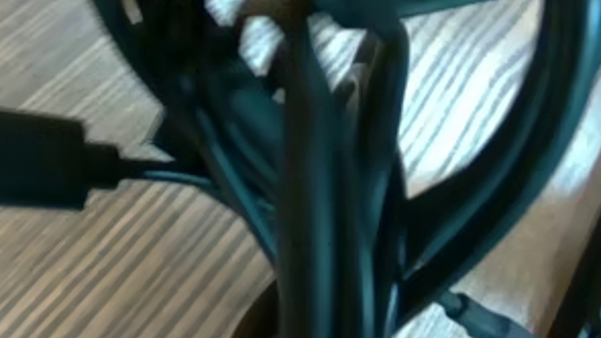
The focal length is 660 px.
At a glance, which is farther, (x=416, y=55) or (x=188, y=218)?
(x=416, y=55)

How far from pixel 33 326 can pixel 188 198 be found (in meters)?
0.072

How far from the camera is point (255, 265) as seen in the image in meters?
0.268

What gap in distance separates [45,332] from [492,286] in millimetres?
220

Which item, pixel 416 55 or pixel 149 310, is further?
pixel 416 55

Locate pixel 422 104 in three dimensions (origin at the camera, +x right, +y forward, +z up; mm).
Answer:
(61, 333, 32)

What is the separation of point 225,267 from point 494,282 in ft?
0.508

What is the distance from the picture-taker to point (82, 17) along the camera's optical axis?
0.245 metres

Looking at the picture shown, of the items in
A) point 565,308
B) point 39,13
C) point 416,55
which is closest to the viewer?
point 39,13

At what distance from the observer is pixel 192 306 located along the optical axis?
0.251m

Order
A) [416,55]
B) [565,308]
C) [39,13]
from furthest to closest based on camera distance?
1. [565,308]
2. [416,55]
3. [39,13]

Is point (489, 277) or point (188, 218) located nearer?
point (188, 218)

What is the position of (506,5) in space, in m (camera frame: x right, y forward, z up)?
(0.118, 0.380, 0.094)

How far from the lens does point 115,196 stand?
0.242m

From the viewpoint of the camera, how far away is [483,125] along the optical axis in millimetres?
355

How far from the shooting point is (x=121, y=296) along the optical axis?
0.238 metres

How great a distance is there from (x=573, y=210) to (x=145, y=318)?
0.263 m

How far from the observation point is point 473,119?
35.1 centimetres

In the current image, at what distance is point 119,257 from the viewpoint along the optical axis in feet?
0.785

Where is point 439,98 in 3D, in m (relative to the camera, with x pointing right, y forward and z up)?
(0.071, 0.340, 0.036)

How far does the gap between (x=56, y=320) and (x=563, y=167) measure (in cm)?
29.3

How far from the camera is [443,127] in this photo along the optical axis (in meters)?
0.338

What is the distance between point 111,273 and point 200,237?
38mm
